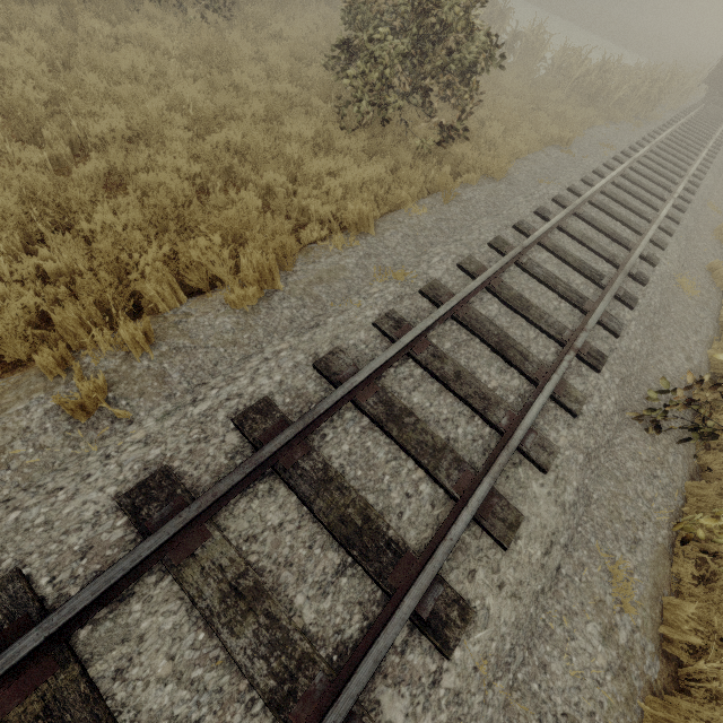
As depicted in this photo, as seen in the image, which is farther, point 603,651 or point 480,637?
point 603,651

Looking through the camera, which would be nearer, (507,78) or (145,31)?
(145,31)

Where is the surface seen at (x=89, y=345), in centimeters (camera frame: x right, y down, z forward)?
(-271, -16, 361)

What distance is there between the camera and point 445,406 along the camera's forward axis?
156 inches

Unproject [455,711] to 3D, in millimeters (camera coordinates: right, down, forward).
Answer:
(652, 2416, 2498)

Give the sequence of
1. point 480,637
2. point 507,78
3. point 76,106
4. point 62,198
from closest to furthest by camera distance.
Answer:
1. point 480,637
2. point 62,198
3. point 76,106
4. point 507,78

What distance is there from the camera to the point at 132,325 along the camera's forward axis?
3.49 m

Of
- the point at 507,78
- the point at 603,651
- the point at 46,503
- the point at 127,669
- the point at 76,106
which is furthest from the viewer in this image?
the point at 507,78

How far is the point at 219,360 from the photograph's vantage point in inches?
147

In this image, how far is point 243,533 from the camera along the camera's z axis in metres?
2.77

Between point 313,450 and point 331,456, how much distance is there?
7.4 inches

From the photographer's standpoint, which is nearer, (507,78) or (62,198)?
(62,198)

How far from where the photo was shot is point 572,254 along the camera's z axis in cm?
661

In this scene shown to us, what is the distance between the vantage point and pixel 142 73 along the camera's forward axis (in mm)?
6895

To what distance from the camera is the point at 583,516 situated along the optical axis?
12.4 feet

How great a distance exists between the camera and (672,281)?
24.2 feet

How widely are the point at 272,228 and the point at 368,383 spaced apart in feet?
10.1

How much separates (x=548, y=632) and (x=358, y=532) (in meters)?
1.85

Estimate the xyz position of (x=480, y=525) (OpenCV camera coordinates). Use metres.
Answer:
(1.08, 1.48, 3.26)

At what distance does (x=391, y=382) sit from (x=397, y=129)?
6.97m

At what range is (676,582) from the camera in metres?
3.96

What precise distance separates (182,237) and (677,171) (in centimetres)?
1511

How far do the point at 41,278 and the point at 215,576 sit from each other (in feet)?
13.9
